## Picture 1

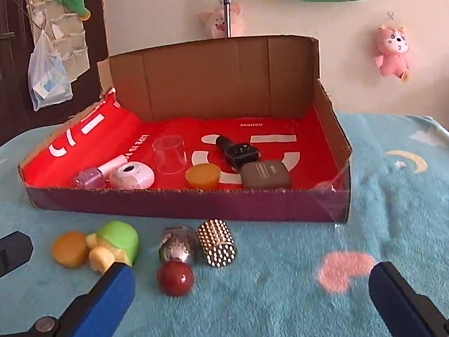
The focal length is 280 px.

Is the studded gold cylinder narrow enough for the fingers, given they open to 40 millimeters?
Yes.
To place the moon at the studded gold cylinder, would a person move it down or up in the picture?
down
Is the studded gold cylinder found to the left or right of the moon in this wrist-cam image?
left
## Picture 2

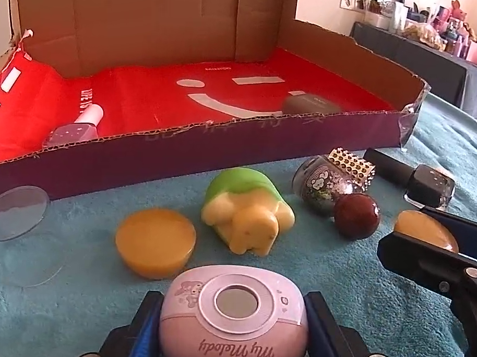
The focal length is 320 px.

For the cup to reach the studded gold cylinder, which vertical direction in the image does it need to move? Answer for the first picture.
down
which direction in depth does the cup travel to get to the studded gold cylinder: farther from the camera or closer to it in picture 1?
closer
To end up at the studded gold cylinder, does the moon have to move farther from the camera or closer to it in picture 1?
closer
